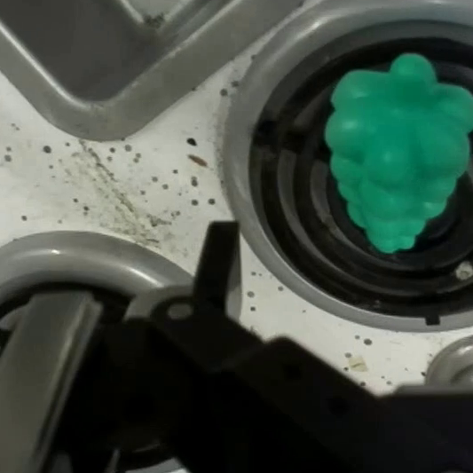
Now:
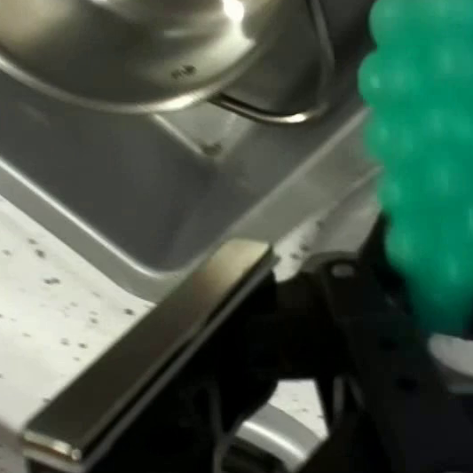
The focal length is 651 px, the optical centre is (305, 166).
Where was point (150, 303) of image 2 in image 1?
[71, 137]
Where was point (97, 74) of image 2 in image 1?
out of view
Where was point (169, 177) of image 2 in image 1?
[108, 28]
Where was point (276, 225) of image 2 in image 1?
[212, 54]
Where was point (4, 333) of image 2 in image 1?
out of view
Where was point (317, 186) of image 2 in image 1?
[258, 12]
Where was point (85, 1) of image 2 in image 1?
out of view
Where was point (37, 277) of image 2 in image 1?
out of view
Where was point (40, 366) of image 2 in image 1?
out of view
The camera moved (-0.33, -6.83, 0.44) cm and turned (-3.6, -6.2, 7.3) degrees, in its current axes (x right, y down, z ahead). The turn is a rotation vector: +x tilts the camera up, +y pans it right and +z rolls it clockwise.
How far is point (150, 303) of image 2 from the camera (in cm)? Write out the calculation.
In image 1: (71, 137)
Lens distortion: small
Corrected for the turn = (71, 137) rotated by (3.6, 6.2, -7.3) degrees = (143, 122)
Parallax in y = 122 - 303 = -181 px
Pixels from centre = 122 - 166 = -44 px
Depth = (focal length × move down - pixels from centre × move ahead) / parallax = (651 × (-6.83) - (-44) × 0.44) / (-181) = (-4446.33 - (-19.36)) / (-181) = -4426.97 / (-181) = 24.5 cm
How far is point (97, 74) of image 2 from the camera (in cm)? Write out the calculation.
In image 1: out of view, so can't triangulate
Depth ≈ 21.4 cm
